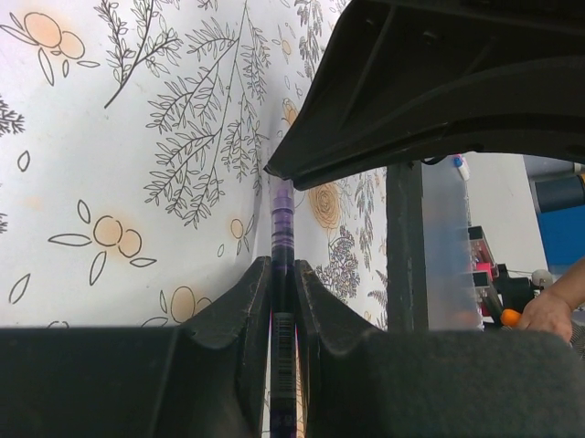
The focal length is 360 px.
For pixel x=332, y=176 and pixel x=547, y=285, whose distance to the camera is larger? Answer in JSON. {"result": "pixel x=547, y=285"}
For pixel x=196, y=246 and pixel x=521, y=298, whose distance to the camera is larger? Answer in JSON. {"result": "pixel x=521, y=298"}
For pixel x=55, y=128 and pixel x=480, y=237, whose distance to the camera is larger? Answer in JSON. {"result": "pixel x=480, y=237"}
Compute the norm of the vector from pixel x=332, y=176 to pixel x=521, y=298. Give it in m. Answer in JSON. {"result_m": 0.969}
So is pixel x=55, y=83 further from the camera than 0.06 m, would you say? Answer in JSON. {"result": true}
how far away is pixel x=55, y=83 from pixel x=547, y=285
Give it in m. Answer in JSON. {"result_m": 1.090}
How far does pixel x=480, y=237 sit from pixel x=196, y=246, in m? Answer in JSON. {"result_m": 0.787}
